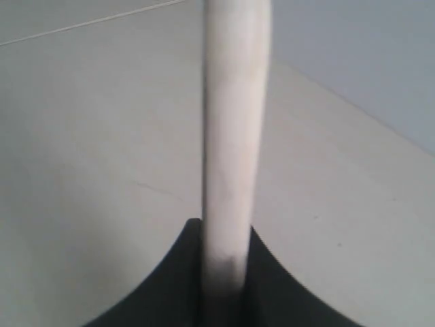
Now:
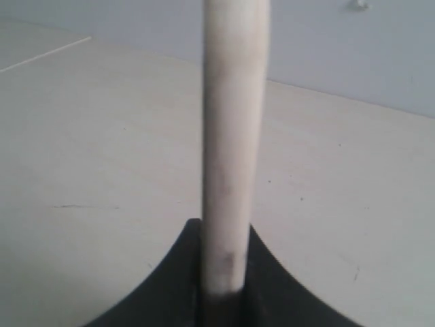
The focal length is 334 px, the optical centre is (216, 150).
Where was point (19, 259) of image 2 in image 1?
[99, 226]
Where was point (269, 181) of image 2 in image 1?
[312, 218]
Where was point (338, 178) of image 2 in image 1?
[376, 235]
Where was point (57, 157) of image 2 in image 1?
[139, 135]
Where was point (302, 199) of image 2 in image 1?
[336, 246]
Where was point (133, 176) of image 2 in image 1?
[197, 175]
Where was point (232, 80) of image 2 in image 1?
moved
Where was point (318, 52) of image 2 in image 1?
[404, 95]
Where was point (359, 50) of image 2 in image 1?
out of view
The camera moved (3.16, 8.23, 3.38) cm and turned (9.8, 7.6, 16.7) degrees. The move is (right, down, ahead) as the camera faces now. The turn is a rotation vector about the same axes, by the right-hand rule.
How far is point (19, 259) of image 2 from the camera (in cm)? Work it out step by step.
In image 1: (99, 226)
Lens distortion: small
Corrected for the turn = (99, 226) rotated by (-9.8, -7.6, -16.7) degrees = (77, 337)
Parallax in y = 337 - 259 = 78 px
Pixels from centre = 337 - 150 = 187 px
Depth = (focal length * move down - pixels from centre * move ahead) / parallax = (334 * 8.23 - 187 * 3.38) / 78 = (2748.82 - 632.06) / 78 = 2116.76 / 78 = 27.1 cm
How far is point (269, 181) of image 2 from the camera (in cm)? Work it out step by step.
In image 1: (312, 218)
Lens distortion: small
Corrected for the turn = (312, 218) rotated by (-9.8, -7.6, -16.7) degrees = (293, 251)
Parallax in y = 251 - 181 = 70 px
Pixels from centre = 251 - 150 = 101 px
Depth = (focal length * move down - pixels from centre * move ahead) / parallax = (334 * 8.23 - 101 * 3.38) / 70 = (2748.82 - 341.38) / 70 = 2407.44 / 70 = 34.4 cm
